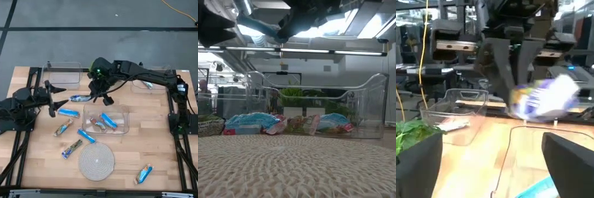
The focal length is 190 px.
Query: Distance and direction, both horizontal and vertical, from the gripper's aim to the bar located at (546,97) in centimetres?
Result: 3.8 cm right and 2.0 cm up.
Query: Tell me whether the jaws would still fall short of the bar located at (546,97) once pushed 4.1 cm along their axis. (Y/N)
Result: N
